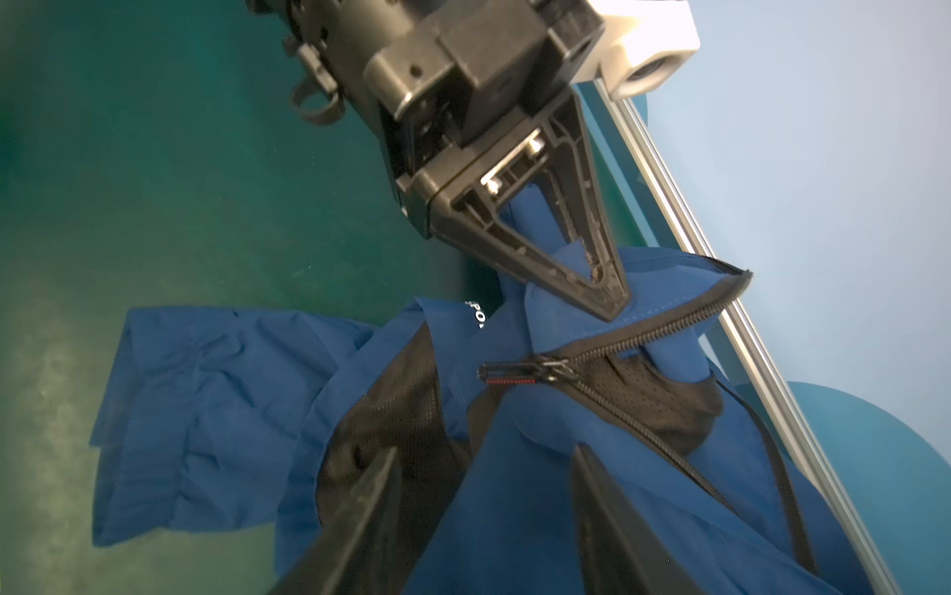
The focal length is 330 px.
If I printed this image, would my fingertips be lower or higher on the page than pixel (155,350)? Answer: Lower.
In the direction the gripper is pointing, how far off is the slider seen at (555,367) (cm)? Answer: Roughly 4.3 centimetres.
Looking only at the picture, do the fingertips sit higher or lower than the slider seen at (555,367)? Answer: Lower.
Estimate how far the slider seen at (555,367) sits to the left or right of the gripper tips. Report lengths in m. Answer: 0.033 metres right.
